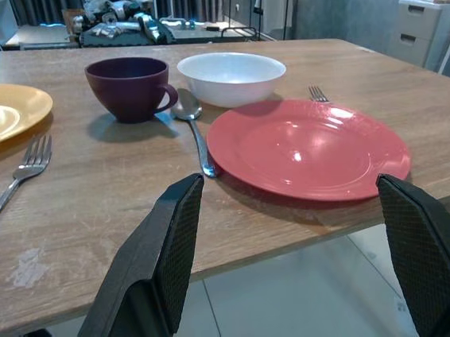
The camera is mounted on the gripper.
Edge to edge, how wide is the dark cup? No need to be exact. about 84 millimeters
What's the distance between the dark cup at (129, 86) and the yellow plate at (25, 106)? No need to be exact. about 150 millimeters
